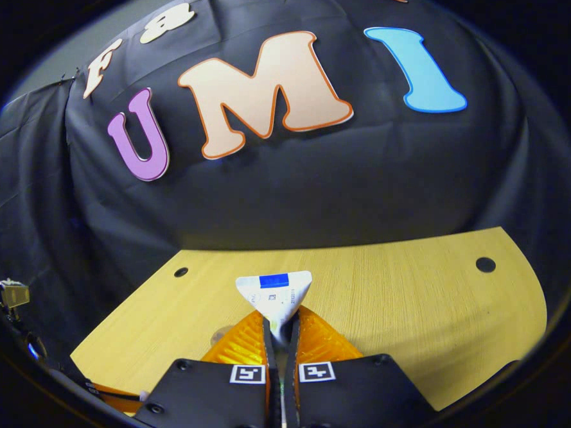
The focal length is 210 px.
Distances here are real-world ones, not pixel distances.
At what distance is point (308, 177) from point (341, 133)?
0.135 m

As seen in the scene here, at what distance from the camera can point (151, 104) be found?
409 mm

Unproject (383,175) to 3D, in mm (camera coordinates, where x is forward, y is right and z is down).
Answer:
(411, 214, -97)

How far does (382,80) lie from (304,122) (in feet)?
0.687

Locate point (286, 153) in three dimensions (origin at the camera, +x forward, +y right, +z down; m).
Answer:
(0.444, 0.003, -0.153)

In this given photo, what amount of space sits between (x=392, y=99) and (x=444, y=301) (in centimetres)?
45.9

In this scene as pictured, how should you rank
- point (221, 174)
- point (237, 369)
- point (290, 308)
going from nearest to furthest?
point (237, 369) → point (290, 308) → point (221, 174)

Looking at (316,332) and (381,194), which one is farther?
(381,194)

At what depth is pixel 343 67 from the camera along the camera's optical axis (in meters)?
0.315

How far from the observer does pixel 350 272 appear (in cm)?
43.1

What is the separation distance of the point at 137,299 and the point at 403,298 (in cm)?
73.8

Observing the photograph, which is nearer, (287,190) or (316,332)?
(316,332)

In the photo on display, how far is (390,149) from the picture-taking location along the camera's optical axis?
14.88 inches

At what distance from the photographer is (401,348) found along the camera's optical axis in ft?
0.707

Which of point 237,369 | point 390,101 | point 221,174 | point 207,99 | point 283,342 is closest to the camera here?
point 237,369

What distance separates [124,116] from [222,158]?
38.0 centimetres

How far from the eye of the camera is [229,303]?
41.9 cm

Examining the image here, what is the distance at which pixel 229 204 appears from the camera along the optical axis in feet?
1.795

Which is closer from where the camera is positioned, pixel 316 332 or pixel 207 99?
pixel 316 332

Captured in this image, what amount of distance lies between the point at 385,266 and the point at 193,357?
0.459m

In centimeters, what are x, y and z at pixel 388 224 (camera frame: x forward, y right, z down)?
(46.3, 25.2, 2.7)

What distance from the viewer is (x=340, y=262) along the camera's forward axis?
473mm

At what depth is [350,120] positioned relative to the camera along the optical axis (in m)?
0.373
